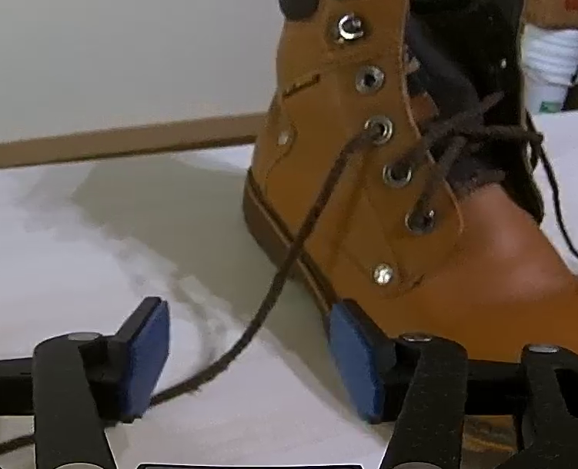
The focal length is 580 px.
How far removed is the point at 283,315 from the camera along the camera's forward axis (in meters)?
0.305

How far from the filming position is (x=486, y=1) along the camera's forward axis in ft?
0.886

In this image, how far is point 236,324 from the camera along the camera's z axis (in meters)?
0.298

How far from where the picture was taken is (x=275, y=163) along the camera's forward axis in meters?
0.307

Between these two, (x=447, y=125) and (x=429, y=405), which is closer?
(x=429, y=405)

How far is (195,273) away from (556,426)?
0.879 ft

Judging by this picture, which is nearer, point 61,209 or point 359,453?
point 359,453

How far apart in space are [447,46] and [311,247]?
128mm

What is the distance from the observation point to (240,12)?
1.584 m

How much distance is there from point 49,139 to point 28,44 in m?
0.296

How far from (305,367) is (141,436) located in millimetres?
85

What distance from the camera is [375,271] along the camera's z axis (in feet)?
0.823

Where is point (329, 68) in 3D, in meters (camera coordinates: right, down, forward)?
(0.018, -0.071, 0.242)

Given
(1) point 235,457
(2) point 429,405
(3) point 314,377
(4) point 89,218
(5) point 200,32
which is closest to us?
(2) point 429,405

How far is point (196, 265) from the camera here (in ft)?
1.092

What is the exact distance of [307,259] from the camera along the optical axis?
29.3 centimetres

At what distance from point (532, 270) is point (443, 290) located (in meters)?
0.042

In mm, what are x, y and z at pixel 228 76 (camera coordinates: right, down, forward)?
(-182, -476, 1694)

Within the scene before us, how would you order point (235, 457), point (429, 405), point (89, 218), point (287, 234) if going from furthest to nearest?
point (89, 218), point (287, 234), point (235, 457), point (429, 405)

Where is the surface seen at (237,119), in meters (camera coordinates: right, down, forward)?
(-0.160, -0.358, 1.773)

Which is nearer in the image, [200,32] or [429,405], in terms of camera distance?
[429,405]

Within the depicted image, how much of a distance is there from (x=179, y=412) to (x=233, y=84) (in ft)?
5.135

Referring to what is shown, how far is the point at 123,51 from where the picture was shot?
1.506 m
